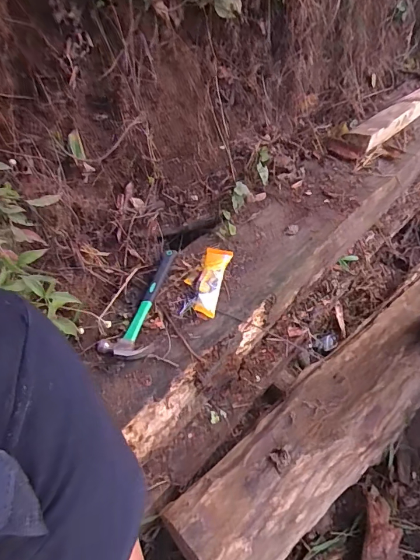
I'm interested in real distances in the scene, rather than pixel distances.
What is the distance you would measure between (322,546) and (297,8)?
1.345 metres

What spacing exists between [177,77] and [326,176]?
49.1 cm

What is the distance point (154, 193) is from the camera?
96.2 centimetres

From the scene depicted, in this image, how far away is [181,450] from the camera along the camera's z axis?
0.751m

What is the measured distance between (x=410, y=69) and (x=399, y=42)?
12.0 centimetres

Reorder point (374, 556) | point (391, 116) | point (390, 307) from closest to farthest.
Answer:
1. point (374, 556)
2. point (390, 307)
3. point (391, 116)

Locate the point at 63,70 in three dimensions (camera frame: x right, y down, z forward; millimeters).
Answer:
(-286, -408, 791)

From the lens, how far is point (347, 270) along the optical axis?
1.100m

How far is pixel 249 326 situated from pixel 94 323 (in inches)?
11.93

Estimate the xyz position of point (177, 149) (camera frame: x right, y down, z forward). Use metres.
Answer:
(-0.082, -0.332, 1.031)

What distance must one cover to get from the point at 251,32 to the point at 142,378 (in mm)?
977

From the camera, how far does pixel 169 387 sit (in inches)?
27.74

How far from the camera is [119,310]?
31.74 inches

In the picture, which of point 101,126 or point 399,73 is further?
point 399,73

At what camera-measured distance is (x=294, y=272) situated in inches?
35.04

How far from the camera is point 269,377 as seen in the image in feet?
2.921

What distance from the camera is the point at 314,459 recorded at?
0.695 metres

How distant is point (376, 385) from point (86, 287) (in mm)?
621

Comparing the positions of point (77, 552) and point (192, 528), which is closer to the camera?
point (77, 552)

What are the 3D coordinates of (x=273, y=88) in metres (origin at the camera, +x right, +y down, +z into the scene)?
(0.196, -0.588, 1.250)

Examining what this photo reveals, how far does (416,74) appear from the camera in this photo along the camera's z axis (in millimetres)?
1674

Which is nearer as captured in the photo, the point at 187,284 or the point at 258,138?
the point at 187,284

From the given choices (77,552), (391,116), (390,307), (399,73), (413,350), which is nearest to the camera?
(77,552)
